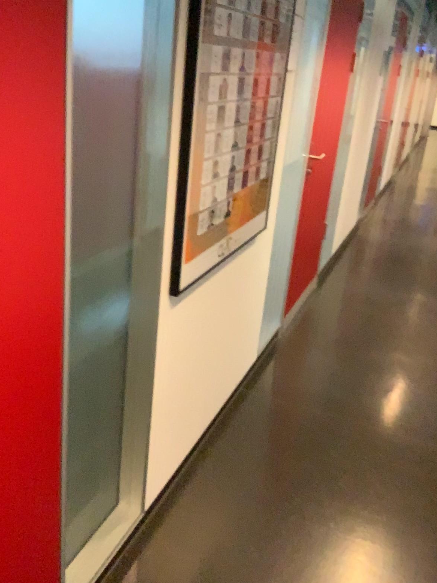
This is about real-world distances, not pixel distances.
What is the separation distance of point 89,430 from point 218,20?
1251 mm

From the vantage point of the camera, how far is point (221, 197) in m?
2.01

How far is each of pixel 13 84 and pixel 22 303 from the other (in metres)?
0.40

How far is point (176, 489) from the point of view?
2.27 meters

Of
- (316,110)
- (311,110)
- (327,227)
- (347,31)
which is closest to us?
(311,110)

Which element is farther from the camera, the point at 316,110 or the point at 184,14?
the point at 316,110

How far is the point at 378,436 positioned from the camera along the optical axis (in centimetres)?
271

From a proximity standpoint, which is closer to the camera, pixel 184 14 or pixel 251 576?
pixel 184 14

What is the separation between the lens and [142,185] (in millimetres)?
1615

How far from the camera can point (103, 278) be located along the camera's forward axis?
163 centimetres

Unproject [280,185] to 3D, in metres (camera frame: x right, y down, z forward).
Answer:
(0.30, -0.51, 2.87)

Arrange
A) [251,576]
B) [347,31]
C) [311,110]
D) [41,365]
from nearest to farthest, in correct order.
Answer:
[41,365] → [251,576] → [311,110] → [347,31]

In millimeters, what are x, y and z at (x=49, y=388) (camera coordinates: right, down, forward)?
(-360, 206, 1301)

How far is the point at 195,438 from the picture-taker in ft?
8.14

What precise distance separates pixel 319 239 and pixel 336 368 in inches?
50.2

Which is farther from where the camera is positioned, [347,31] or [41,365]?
[347,31]

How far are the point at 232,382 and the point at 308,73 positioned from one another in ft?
4.88

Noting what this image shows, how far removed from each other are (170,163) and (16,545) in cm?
99

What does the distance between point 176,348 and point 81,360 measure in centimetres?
39

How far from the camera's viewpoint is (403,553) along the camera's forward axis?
2.07 metres

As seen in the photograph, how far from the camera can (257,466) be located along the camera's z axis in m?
2.43

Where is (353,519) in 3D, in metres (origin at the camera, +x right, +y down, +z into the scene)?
(0.49, 0.83, 2.20)

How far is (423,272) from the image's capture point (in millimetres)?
4923
